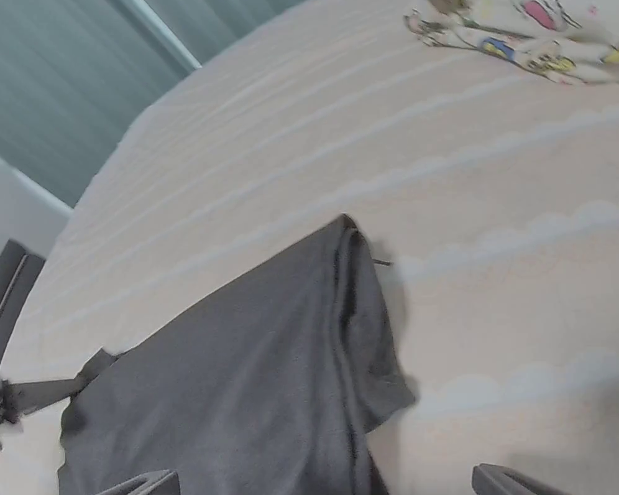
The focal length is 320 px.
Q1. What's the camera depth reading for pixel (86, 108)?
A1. 160.6 centimeters

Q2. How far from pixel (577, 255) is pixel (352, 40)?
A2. 47.1 centimeters

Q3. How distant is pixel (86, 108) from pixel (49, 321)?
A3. 164.1 centimeters

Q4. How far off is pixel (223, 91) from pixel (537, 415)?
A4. 76.3 centimeters

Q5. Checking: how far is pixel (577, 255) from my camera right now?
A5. 13.3 centimeters

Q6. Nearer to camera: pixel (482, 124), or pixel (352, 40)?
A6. pixel (482, 124)

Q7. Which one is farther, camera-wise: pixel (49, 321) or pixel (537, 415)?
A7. pixel (49, 321)

